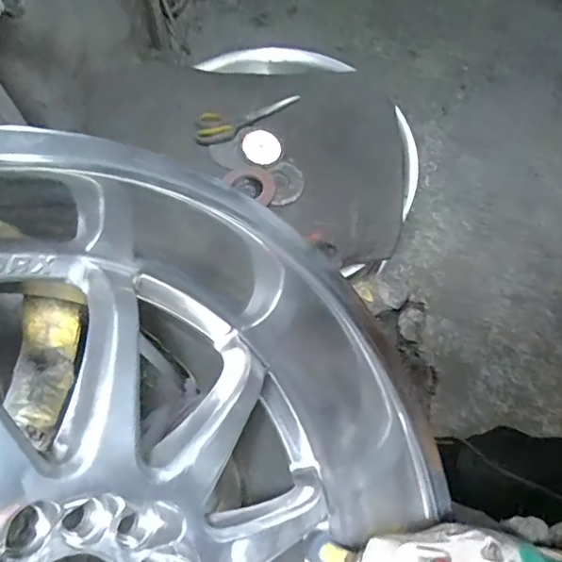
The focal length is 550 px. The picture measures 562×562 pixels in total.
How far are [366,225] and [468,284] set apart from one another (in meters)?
0.48

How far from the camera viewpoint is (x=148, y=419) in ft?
3.03

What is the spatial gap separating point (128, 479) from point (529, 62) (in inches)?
57.85

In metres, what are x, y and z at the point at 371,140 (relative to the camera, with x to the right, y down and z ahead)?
(0.153, -0.237, 0.916)

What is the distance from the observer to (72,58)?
38.06 inches

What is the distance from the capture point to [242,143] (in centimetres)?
93.6

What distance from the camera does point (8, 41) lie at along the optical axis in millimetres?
791

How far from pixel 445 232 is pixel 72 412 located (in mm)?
1121

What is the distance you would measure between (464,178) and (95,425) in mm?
1219

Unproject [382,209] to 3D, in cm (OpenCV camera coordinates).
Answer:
(16.4, -11.5, 88.4)

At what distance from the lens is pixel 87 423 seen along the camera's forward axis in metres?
0.31

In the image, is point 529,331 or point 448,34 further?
point 448,34

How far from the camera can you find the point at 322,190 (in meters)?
0.90

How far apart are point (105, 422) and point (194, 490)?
0.07 m

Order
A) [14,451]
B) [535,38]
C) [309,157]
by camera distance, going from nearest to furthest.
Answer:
[14,451], [309,157], [535,38]

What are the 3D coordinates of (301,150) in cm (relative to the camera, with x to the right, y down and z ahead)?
(3.4, -22.2, 92.7)

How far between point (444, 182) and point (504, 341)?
407 millimetres

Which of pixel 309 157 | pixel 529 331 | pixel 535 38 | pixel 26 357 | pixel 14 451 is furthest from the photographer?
pixel 535 38

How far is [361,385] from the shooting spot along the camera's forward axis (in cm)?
42.1

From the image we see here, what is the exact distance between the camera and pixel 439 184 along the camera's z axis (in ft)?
4.36

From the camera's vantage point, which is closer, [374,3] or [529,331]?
[529,331]

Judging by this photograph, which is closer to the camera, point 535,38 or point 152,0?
point 152,0

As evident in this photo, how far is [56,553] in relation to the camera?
0.30 metres
